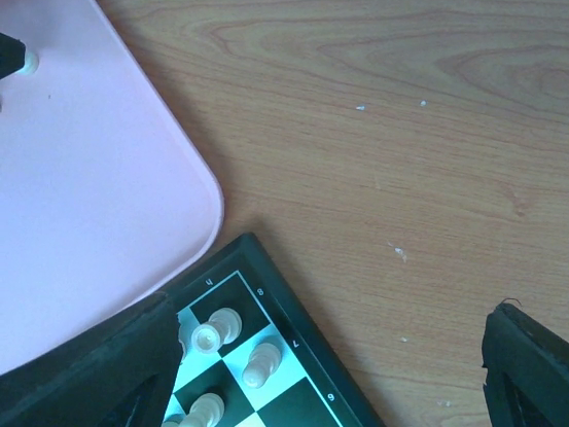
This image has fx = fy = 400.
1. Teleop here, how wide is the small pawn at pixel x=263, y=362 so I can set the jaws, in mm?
14 millimetres
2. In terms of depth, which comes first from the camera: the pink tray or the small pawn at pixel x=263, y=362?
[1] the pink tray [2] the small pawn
[2] the small pawn
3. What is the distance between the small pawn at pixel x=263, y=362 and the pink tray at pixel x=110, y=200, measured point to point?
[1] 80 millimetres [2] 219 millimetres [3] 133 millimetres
[3] 133 millimetres
